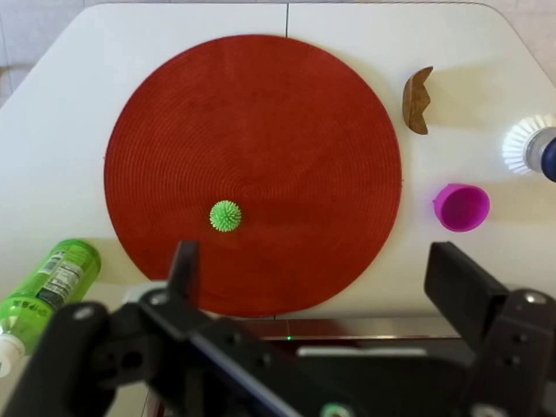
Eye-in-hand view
Q1. Which word wrongly describes where the green bottle at [48, 284] is relative to the purple cup, right or left? Format: JSON
A1. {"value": "right"}

Q2. Explaining to a person looking back at the camera: is the green bottle at [48, 284] on their left or right relative to the green ball? Format: JSON
A2. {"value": "right"}

Q3. To get the purple cup sliding toward the green ball, which side of it do I hit, right or left, camera view? Format: JSON
A3. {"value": "right"}

Q4. If you index the photo as a matrix with rows counted from the top, does the green ball sit in an earlier row than the green bottle at [48, 284]? Format: JSON
A4. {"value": "yes"}

Q5. Suppose the image is a map with north at the top. Is the purple cup north of the green bottle at [48, 284]? Format: JSON
A5. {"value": "yes"}

